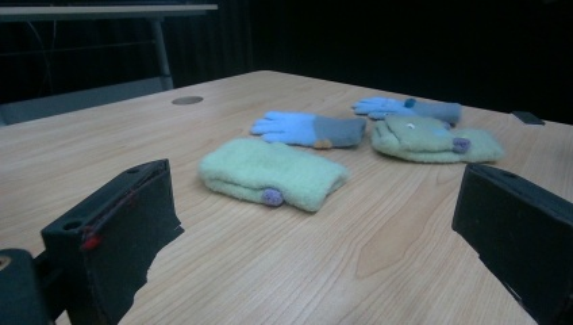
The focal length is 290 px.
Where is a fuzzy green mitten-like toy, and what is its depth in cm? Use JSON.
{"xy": [416, 138], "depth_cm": 26.6}
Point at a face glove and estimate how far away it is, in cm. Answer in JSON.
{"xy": [315, 132], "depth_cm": 31.5}
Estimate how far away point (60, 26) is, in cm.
143.2
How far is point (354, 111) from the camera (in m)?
0.393
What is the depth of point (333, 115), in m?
0.390
